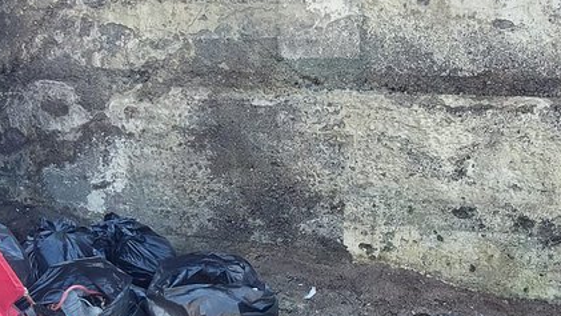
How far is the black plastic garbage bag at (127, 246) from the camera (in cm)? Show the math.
Opposite edges: (91, 225), (153, 277)
Actual span ≈ 32.5 cm
Span in pixels = √((153 - 91)² + (277 - 225)²) = 81 px
Focal length ≈ 680 px
Depth = focal length · actual span / span in pixels = 680 · 32.5 / 81 = 272.8 cm
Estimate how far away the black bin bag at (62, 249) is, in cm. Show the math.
Opposite edges: (25, 252), (90, 231)
Actual span ≈ 25.6 cm
Span in pixels = √((90 - 25)² + (252 - 231)²) = 68 px
Depth = focal length · actual span / span in pixels = 680 · 25.6 / 68 = 256.0 cm
